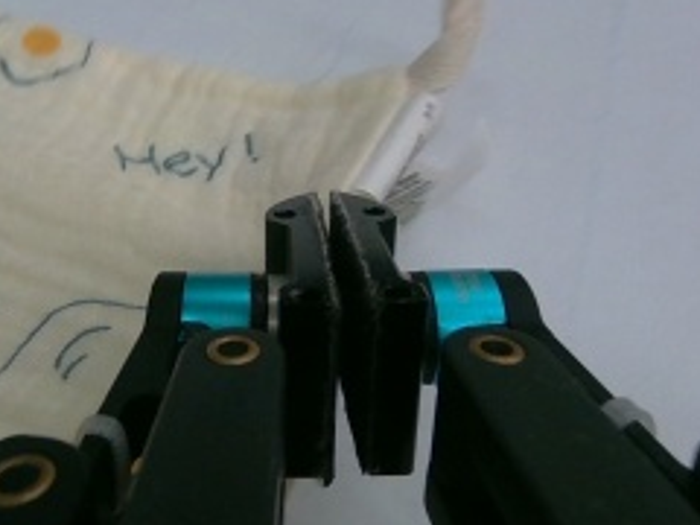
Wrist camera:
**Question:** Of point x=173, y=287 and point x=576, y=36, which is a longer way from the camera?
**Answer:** point x=576, y=36

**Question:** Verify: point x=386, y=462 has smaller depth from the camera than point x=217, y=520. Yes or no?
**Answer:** No.

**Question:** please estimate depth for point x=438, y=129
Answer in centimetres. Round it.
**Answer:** 16

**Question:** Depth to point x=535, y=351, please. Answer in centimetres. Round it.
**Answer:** 7

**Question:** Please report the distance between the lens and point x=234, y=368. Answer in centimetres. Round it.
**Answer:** 7

